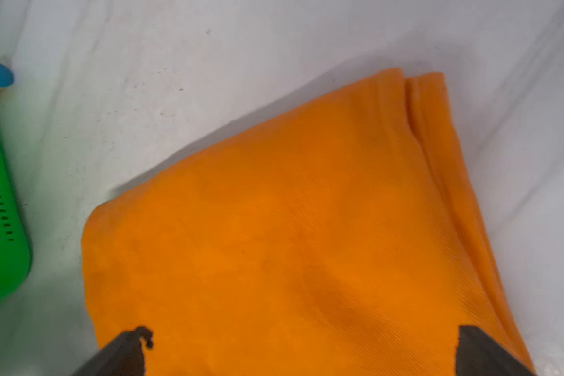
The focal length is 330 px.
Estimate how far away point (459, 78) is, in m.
0.186
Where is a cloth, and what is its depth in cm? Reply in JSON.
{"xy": [299, 256], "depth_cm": 18.6}
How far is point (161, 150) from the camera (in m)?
0.274
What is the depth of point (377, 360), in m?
0.169
